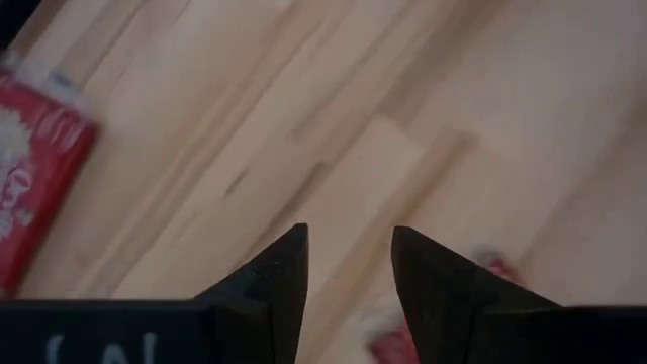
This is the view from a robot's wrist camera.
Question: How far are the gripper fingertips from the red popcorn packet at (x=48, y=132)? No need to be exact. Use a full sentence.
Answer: The distance separating the red popcorn packet at (x=48, y=132) from the fingertips is 24 cm.

